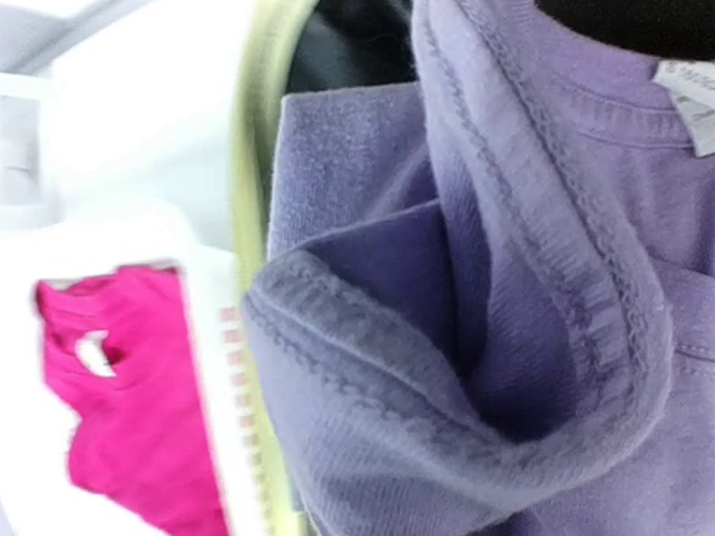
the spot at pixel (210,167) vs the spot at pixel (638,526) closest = spot at pixel (638,526)
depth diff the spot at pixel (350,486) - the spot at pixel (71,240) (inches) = -6.5
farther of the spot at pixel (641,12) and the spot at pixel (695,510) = spot at pixel (641,12)
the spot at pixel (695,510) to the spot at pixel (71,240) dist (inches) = 11.9
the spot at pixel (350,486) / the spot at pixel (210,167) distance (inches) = 11.2
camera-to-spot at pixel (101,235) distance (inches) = 8.9
